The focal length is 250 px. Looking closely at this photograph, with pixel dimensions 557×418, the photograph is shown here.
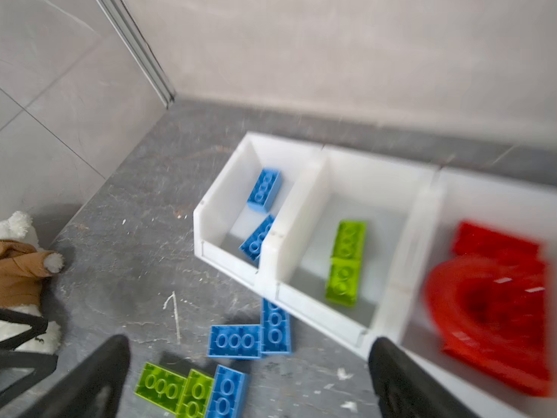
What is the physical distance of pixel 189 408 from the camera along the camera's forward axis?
26.5 centimetres

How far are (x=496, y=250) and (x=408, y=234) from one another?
0.093m

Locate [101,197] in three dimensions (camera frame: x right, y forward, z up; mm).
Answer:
(-396, 524, 25)

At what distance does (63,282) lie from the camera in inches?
16.87

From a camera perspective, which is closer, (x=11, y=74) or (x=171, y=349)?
(x=171, y=349)

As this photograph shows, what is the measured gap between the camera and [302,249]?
1.078 ft

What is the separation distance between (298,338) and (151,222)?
31.8 centimetres

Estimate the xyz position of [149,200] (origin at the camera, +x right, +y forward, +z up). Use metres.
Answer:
(-0.259, 0.478, 0.017)

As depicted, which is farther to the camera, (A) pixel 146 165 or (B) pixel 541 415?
(A) pixel 146 165

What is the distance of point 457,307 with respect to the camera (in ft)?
0.792

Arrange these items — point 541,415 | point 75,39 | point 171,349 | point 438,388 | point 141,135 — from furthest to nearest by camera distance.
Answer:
point 141,135 → point 75,39 → point 171,349 → point 541,415 → point 438,388

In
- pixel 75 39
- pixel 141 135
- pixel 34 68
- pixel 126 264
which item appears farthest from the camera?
pixel 141 135

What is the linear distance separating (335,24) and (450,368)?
0.411 meters

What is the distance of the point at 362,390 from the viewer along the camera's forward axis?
261mm

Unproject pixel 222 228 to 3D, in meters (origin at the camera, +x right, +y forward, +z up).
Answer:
(-0.086, 0.370, -0.026)

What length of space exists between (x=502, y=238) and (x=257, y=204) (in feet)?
0.887

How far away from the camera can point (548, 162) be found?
33.0cm

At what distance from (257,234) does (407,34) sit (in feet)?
1.028

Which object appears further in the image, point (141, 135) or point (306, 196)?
point (141, 135)

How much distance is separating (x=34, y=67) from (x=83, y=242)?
348mm

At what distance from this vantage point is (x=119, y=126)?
0.621 m

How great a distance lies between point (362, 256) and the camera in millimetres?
319

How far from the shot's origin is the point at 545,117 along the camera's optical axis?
35.1cm
